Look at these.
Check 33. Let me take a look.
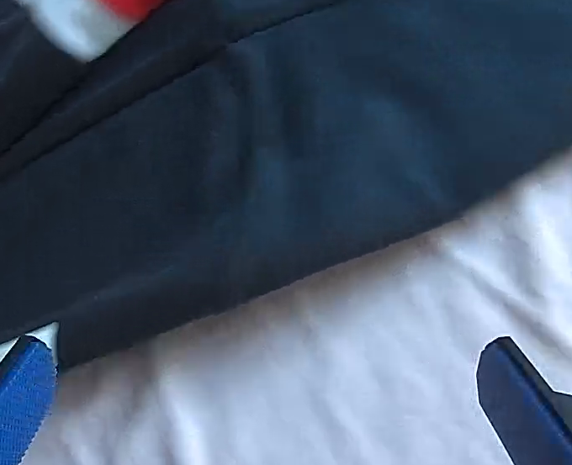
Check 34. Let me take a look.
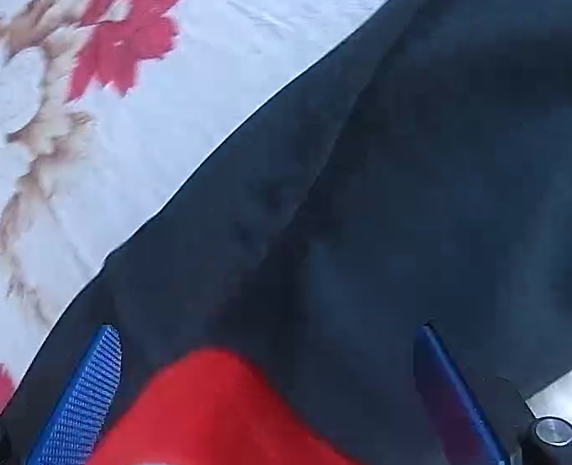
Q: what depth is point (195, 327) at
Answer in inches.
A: about 7.8 in
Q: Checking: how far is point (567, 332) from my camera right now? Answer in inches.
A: about 6.2 in
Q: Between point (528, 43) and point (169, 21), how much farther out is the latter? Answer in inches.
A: about 3.8 in
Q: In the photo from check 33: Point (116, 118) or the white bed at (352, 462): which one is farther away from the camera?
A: point (116, 118)
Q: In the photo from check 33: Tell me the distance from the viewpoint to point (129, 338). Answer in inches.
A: about 7.5 in
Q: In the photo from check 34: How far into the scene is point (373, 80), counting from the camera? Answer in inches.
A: about 7.2 in
